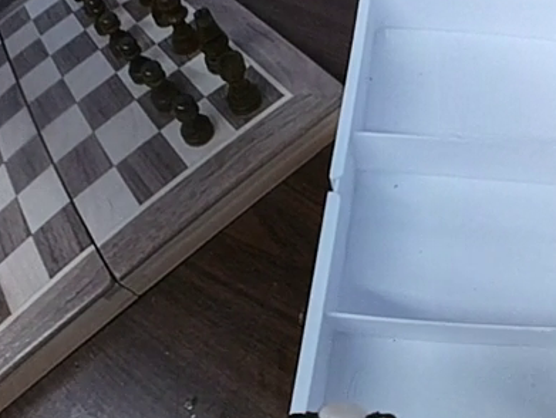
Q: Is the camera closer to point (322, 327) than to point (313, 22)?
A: yep
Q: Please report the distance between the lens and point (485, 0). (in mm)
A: 233
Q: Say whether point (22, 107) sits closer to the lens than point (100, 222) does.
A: nope
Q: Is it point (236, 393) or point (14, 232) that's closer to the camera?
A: point (236, 393)
